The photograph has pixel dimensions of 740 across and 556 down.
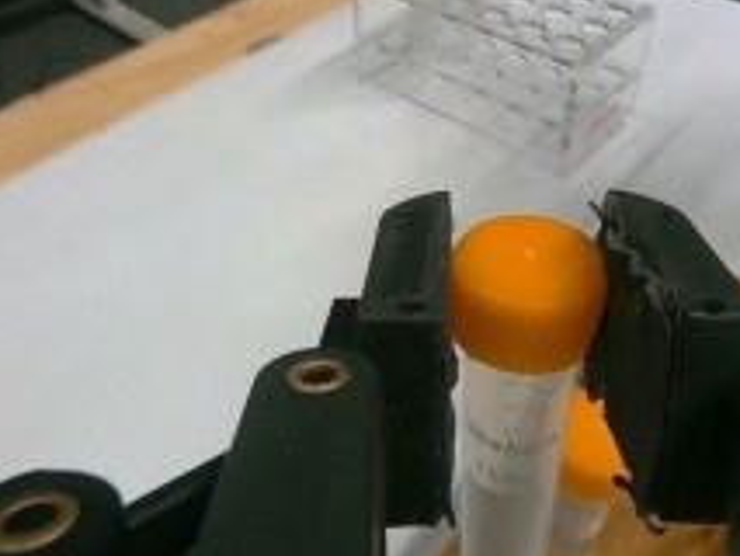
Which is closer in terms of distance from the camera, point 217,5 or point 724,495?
point 724,495

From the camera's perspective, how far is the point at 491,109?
0.440 meters

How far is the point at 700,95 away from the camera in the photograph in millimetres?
452

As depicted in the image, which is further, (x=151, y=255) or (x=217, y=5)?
(x=217, y=5)

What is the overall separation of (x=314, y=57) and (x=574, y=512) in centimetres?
40.5

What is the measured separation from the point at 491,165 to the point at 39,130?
0.284 metres

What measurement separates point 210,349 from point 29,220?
0.135m

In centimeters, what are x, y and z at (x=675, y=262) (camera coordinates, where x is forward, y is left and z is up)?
(7.4, -3.1, 0.2)

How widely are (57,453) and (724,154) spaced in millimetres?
364

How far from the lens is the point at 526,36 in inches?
14.76

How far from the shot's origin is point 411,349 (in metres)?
0.070

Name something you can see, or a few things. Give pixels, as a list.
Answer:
- orange-capped tube (522, 404)
- clear rack (512, 33)

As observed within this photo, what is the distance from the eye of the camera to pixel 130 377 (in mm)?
325

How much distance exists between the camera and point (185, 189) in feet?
1.342

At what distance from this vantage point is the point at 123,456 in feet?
0.982

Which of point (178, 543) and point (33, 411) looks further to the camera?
point (33, 411)

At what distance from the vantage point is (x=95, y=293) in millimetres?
360

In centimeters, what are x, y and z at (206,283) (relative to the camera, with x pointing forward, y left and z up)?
(36.1, 7.4, -0.2)
